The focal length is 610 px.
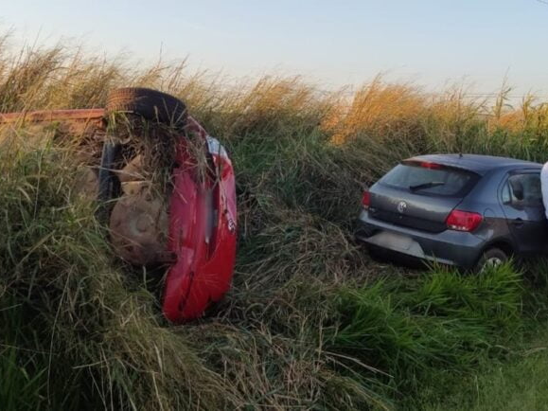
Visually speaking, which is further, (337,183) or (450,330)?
(337,183)

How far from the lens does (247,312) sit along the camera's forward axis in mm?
4357

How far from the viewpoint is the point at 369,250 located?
6.50m

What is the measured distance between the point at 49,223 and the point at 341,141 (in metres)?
6.62

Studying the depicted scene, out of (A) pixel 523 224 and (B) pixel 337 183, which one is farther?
(B) pixel 337 183

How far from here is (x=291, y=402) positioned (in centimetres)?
356

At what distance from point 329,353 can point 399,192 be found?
279cm

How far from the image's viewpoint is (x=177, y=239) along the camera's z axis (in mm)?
3920

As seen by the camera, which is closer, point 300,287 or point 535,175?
point 300,287

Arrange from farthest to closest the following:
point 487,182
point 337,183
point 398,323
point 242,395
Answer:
point 337,183 > point 487,182 > point 398,323 > point 242,395

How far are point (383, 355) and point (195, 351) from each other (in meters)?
1.42

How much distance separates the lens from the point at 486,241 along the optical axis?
5970 millimetres

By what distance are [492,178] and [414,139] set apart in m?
4.03

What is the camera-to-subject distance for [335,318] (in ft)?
14.5

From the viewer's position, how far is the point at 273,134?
8.80 metres

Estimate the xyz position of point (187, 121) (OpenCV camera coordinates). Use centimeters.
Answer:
(-59, -58, 424)

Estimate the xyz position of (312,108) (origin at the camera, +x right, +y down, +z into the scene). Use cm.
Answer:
(62, -156, 980)

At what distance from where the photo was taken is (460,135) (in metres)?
10.6

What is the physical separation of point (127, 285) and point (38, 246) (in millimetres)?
658

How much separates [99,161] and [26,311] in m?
1.21

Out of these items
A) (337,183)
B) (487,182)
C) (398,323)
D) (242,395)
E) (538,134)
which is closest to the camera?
(242,395)

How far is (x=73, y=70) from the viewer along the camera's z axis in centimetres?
782

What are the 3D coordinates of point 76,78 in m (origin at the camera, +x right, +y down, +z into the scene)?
(-2.49, -1.61, 7.81)
